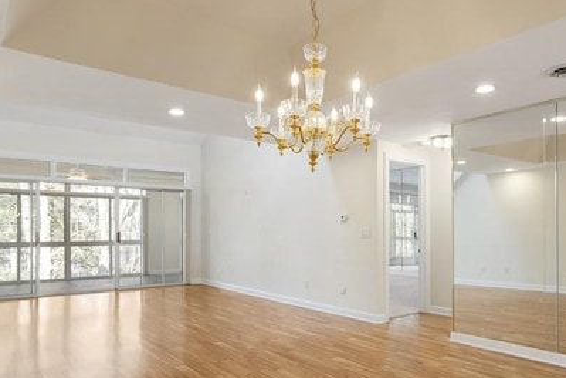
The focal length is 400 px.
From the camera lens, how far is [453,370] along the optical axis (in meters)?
3.53

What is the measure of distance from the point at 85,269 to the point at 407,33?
333 inches

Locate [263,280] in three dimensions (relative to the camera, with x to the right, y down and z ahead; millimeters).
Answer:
(-366, 1811, 7744)

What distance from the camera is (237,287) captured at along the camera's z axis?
8.53m

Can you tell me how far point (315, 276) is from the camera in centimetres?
647

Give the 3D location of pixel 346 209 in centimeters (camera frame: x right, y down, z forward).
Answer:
(98, 33, 597)

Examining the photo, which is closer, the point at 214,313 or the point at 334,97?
the point at 334,97

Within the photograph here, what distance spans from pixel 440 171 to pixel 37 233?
308 inches

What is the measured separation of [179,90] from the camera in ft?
13.4

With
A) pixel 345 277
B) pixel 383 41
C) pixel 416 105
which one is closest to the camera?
pixel 383 41

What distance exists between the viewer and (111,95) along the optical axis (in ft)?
14.1

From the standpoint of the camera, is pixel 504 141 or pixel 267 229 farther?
pixel 267 229

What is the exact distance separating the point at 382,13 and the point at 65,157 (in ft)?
24.6

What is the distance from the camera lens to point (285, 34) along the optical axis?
4326 mm

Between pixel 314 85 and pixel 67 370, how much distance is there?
3391 mm

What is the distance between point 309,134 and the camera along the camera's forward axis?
3.18 metres

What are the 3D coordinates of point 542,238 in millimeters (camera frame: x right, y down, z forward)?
(2883, 544, 4196)

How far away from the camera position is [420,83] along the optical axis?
3615mm

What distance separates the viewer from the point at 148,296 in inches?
319

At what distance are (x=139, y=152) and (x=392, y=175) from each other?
20.7 feet

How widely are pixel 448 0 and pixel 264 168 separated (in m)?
5.22

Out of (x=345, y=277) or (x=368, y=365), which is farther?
(x=345, y=277)

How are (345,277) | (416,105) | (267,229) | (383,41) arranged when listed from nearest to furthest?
(383,41) → (416,105) → (345,277) → (267,229)
